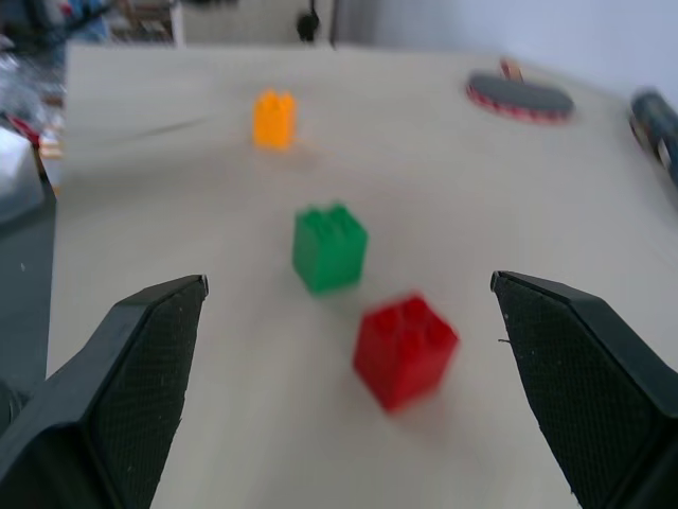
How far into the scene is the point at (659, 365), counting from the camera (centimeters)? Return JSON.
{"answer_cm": 6.2}
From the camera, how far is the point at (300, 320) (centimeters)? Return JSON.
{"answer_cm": 22.5}
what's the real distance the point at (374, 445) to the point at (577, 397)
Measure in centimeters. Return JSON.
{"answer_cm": 12.0}
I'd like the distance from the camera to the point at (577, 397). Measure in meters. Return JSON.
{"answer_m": 0.071}
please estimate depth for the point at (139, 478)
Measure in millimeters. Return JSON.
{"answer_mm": 64}
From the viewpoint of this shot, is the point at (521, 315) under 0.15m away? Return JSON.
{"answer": true}
